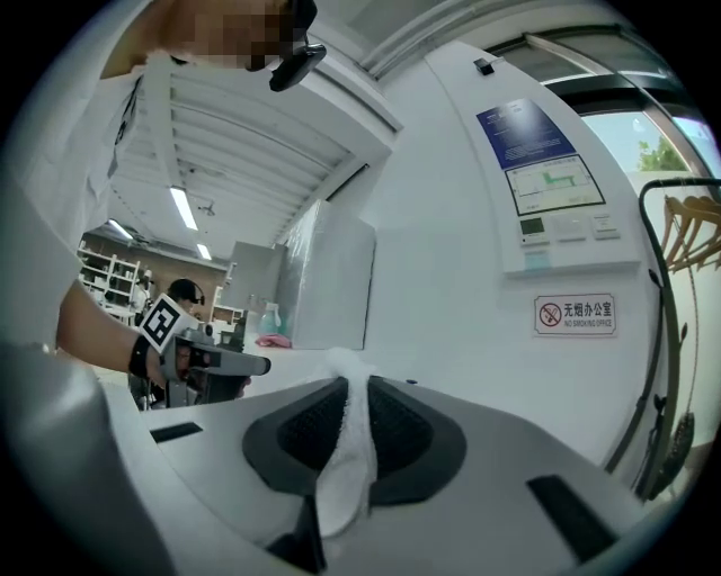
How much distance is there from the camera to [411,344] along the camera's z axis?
0.642 meters

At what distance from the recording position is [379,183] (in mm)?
1054

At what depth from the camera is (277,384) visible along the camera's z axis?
48.3 cm

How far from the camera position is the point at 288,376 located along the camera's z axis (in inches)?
20.14

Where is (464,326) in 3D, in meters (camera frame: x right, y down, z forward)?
(0.348, 0.112, 0.508)

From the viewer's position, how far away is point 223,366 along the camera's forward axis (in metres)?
0.173

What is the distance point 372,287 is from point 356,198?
0.806 meters

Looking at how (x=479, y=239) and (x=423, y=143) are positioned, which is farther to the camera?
(x=423, y=143)

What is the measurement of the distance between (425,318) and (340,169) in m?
1.588

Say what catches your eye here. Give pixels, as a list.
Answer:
- white towel (338,473)

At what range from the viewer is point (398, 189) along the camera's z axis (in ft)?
2.926

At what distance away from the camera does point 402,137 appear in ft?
3.169

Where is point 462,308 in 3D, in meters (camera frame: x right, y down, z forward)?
(0.348, 0.053, 0.526)

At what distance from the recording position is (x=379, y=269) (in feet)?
2.865

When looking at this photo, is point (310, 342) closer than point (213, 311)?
Yes

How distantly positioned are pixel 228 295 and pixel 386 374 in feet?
3.257

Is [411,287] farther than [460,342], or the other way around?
[411,287]

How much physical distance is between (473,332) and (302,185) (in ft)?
7.337
